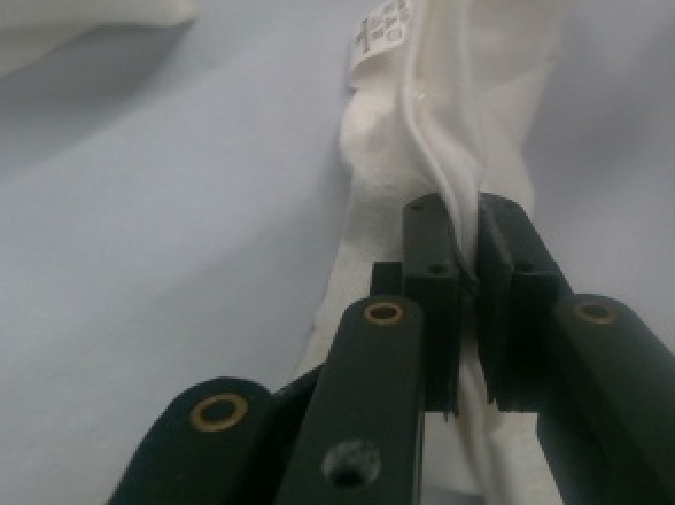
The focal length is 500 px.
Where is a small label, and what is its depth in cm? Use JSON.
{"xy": [379, 26], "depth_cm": 13.3}
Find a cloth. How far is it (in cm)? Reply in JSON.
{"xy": [460, 127], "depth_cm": 11.3}
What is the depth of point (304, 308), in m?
0.107
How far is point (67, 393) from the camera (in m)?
0.084
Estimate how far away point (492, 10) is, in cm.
13.8
